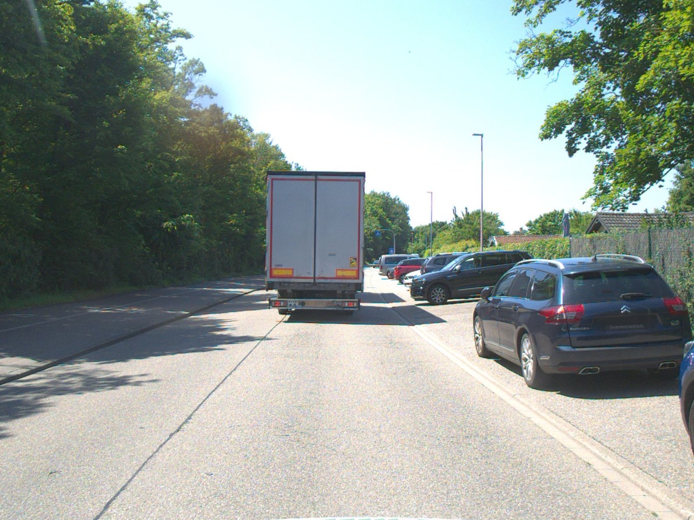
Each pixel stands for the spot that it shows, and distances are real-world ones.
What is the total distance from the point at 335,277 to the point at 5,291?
10103mm

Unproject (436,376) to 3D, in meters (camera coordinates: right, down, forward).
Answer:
(1.21, 1.51, 9.68)

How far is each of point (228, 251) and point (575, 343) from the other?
53508 millimetres

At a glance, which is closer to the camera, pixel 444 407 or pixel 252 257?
pixel 444 407

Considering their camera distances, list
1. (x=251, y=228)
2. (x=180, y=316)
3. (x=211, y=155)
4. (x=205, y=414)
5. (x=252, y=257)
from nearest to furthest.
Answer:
(x=205, y=414) → (x=180, y=316) → (x=211, y=155) → (x=251, y=228) → (x=252, y=257)

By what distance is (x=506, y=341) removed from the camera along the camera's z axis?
31.8 feet

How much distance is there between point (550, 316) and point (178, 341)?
28.1 ft

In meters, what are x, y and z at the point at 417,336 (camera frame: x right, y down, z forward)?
(1.50, 1.55, 15.16)

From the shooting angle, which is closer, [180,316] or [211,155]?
[180,316]

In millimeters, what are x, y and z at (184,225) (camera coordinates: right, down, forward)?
(-9053, -1814, 39248)

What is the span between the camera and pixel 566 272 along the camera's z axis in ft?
26.9

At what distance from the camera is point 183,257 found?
44059 mm

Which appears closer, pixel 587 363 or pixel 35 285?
pixel 587 363

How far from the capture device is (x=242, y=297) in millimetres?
32267

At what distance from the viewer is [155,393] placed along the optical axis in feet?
27.7

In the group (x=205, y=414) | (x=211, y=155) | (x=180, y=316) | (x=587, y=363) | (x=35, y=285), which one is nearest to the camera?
(x=205, y=414)

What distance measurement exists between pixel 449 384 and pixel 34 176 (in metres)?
19.7

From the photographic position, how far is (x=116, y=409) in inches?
293

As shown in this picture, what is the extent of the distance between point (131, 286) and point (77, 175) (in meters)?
9.27

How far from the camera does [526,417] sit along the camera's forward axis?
7227mm

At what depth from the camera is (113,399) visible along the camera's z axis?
8111 millimetres

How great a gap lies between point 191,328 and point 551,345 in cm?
1137

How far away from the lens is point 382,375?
9.64 meters
